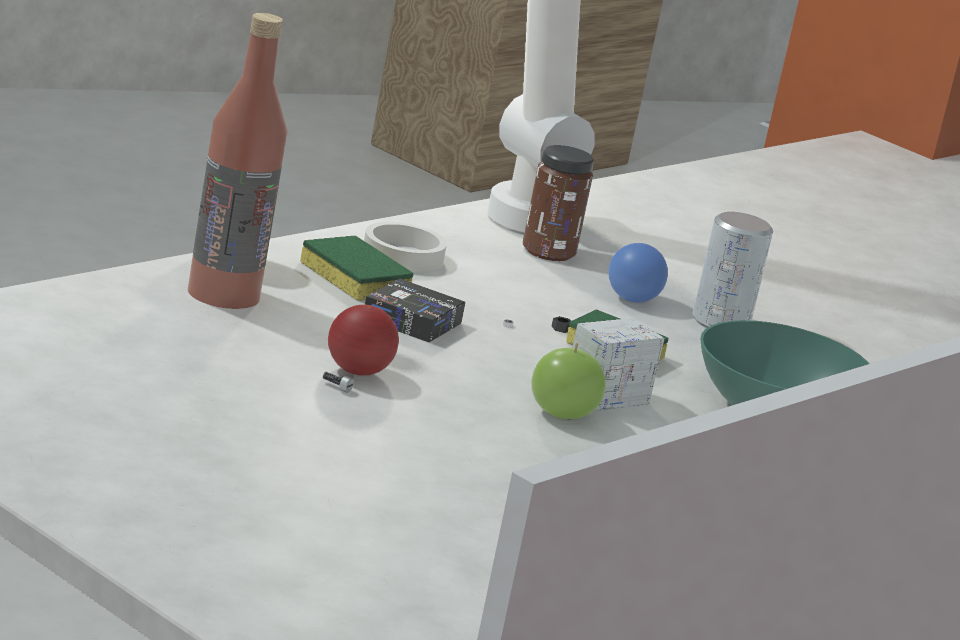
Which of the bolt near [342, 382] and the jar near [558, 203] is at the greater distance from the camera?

The jar.

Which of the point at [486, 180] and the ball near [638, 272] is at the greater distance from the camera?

The point at [486, 180].

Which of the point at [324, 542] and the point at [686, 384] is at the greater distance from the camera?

The point at [686, 384].

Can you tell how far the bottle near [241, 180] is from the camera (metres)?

2.60 meters.

